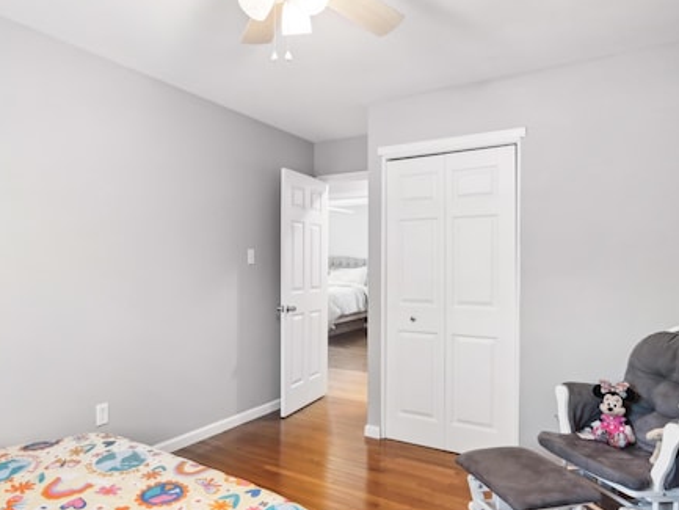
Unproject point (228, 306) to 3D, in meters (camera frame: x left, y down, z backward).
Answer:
(0.91, 0.42, -3.54)

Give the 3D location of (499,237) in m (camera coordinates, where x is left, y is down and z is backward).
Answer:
(-1.06, -0.11, -3.08)

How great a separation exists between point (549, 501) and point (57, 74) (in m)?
3.19

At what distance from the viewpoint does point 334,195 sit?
7.86m

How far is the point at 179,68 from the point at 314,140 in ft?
6.27

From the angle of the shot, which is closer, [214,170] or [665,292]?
[665,292]

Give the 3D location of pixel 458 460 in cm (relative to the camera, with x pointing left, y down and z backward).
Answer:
(-58, 102, -224)

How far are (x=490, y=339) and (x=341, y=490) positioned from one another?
1384 mm

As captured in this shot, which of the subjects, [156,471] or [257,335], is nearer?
[156,471]

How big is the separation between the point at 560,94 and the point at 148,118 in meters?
2.65

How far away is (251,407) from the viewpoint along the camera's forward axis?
148 inches

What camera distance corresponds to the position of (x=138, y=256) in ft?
9.30

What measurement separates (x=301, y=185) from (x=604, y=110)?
232 centimetres

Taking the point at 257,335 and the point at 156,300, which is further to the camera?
the point at 257,335

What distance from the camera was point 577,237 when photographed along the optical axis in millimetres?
2863

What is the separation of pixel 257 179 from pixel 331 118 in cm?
82

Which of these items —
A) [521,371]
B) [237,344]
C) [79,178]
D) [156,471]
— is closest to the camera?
[156,471]

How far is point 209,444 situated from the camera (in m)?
3.18

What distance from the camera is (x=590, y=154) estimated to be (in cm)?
284

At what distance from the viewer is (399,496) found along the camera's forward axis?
2.55 metres

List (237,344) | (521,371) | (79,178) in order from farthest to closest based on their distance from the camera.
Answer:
(237,344) → (521,371) → (79,178)

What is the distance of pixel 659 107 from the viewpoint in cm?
268

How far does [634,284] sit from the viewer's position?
271cm
